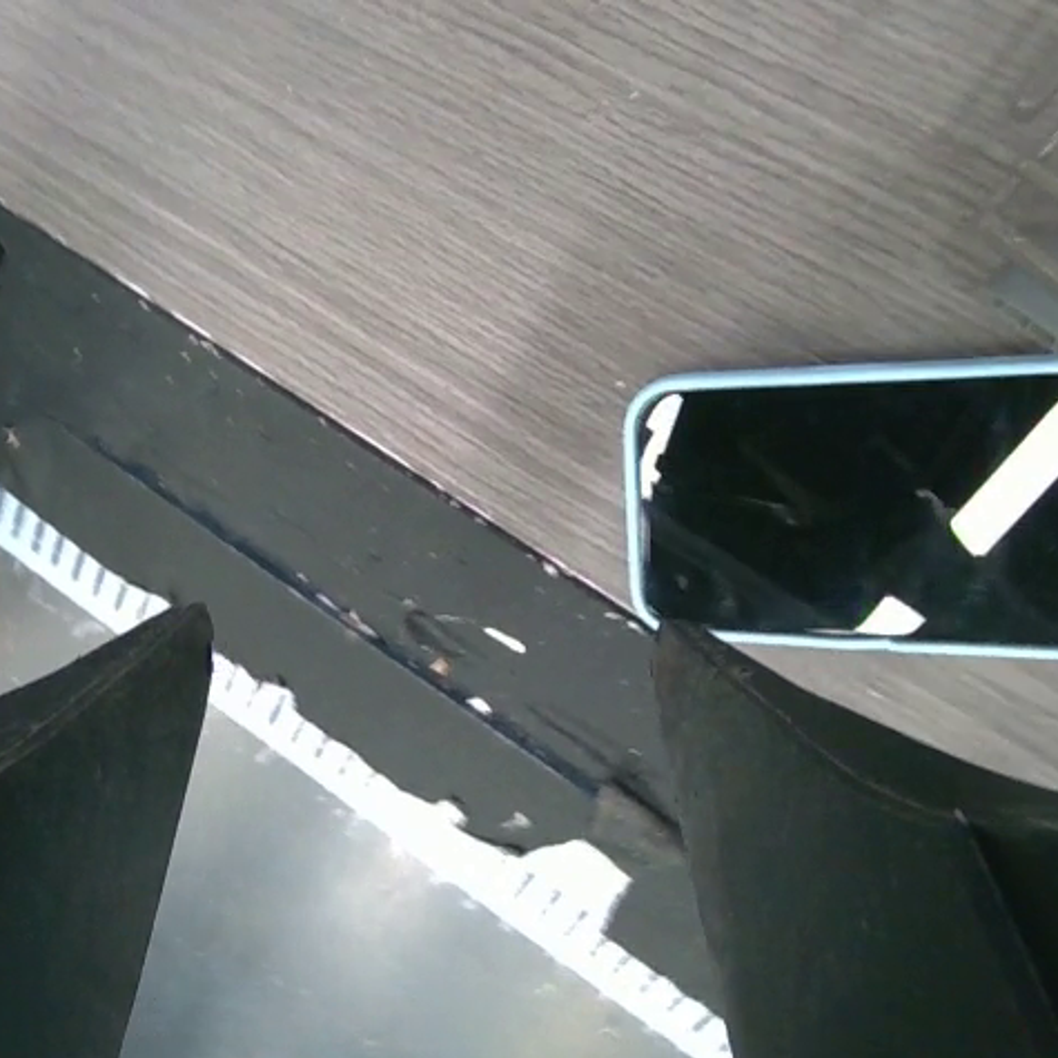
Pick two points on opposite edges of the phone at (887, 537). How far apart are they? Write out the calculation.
Actual size ~ 7.5 cm
Endpoints: (887, 364), (887, 649)
Size in pixels = 649 - 364 = 285 px
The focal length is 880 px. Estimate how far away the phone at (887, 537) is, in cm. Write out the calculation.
Distance = focal length * actual size / size in pixels = 880 * 7.5 / 285 = 23.2 cm
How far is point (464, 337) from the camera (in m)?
0.262
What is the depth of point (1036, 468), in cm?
20.7
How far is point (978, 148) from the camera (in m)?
0.203
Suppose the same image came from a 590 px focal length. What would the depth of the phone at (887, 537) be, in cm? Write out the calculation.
Distance = focal length * actual size / size in pixels = 590 * 7.5 / 285 = 15.5 cm
